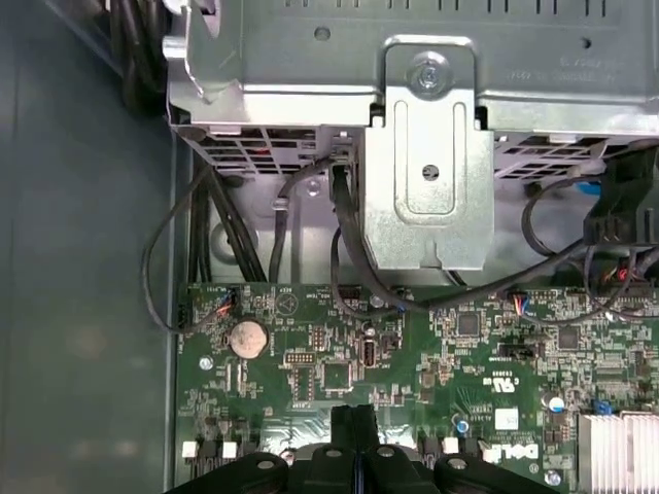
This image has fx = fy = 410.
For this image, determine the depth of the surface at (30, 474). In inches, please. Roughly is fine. About 5 inches.
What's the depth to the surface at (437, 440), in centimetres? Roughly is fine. Depth: 22 centimetres.
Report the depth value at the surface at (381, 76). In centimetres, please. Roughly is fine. Maybe 15 centimetres.
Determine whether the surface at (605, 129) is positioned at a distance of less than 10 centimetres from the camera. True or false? false
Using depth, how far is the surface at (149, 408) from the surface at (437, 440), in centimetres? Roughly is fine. It comes to 15 centimetres.
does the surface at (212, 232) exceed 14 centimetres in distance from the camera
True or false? true
